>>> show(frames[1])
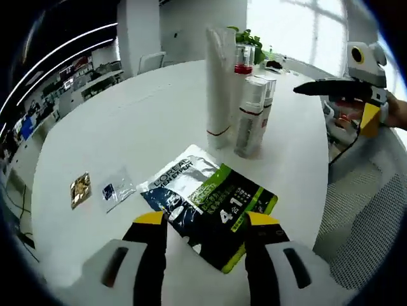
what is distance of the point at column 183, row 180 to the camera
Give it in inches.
7.2 in.
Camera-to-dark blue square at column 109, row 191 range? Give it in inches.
6.7 in.
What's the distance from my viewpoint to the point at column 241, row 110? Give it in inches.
6.5 in.
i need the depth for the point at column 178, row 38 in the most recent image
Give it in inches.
90.3 in.
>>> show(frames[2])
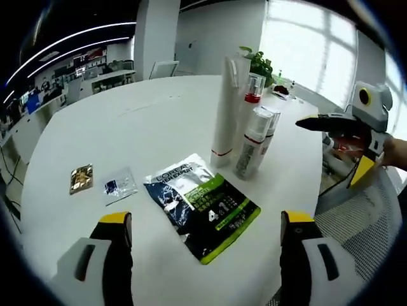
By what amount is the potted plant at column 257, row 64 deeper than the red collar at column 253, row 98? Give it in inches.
20.8 in.
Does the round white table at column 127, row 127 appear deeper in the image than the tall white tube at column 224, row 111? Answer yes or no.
Yes.
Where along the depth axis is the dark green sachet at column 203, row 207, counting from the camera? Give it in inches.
7.1 in.
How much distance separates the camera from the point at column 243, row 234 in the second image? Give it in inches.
6.2 in.
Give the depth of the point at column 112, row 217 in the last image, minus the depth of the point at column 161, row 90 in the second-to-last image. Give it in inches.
-15.4 in.
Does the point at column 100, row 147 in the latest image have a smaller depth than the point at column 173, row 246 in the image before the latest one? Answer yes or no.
No.
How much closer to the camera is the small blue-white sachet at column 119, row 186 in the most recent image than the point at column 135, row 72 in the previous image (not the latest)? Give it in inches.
75.2 in.
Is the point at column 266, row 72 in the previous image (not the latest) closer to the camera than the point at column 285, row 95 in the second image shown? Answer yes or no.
Yes.
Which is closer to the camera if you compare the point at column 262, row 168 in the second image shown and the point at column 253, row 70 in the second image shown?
The point at column 262, row 168 in the second image shown.
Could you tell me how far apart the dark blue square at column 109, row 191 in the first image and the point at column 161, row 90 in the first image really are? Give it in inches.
16.9 in.
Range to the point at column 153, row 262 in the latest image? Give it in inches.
4.4 in.
